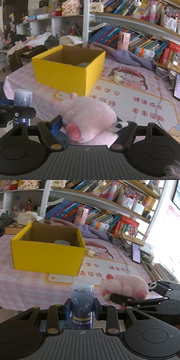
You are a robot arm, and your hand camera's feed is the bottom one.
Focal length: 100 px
What distance separates the blue bottle near x=82, y=302 from the camera? Give it in millimetres. Roughly is fine. Write numbers in words.
one hundred eighteen millimetres
Guess how far the surface at x=17, y=258 is from the lens. Give it in millimetres. Roughly is fine. Write numbers in words.
two hundred seventy-one millimetres
Camera-to-surface at x=54, y=318 range? Give it in millimetres. Roughly is fine. Write numbers in words.
seventy-one millimetres
